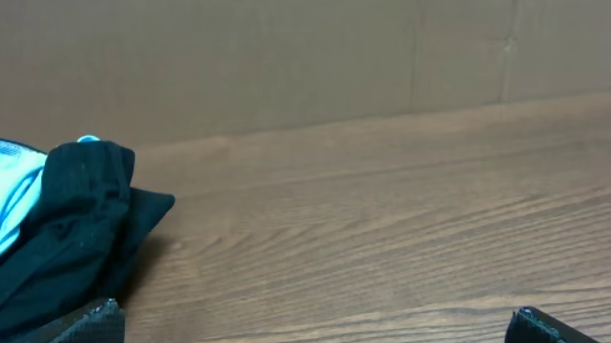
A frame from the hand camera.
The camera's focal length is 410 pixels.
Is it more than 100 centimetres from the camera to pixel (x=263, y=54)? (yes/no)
No

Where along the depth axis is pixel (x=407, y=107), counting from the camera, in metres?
About 0.628 metres

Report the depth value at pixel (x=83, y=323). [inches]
About 3.2 inches

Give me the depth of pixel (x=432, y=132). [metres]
About 0.558 metres

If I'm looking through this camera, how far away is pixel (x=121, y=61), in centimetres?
About 55.3 centimetres

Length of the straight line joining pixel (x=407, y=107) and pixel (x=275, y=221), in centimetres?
About 32.4 centimetres

